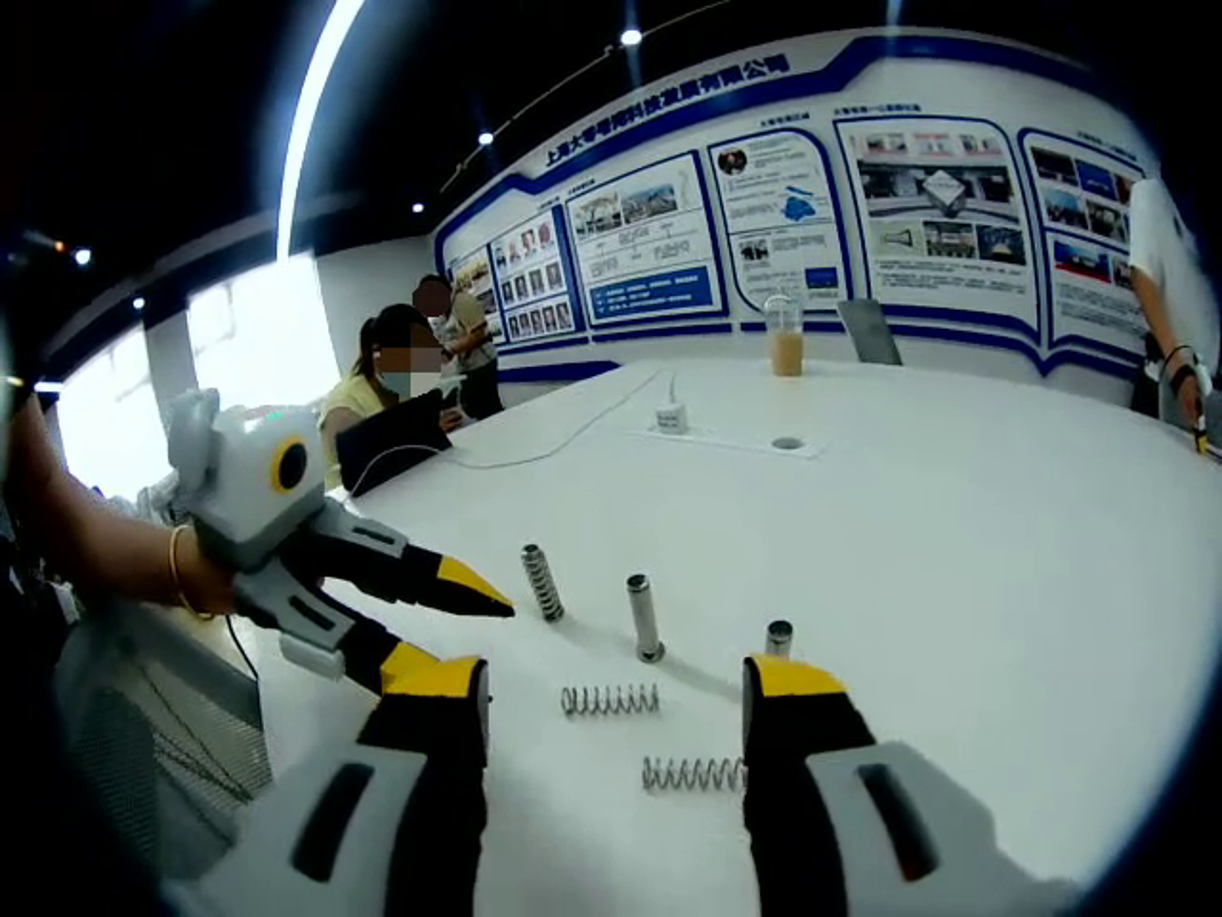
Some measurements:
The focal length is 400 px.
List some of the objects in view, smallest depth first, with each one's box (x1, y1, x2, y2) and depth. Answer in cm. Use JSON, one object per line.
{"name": "metal spring", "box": [642, 757, 747, 791], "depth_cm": 14.1}
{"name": "metal spring", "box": [561, 684, 661, 716], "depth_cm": 19.3}
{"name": "metal spring", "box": [521, 544, 565, 621], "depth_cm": 24.7}
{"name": "white power adapter", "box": [655, 401, 689, 436], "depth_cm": 55.2}
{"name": "black laptop", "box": [336, 390, 451, 497], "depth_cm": 65.4}
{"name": "grey mesh chair", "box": [836, 298, 901, 365], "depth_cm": 97.8}

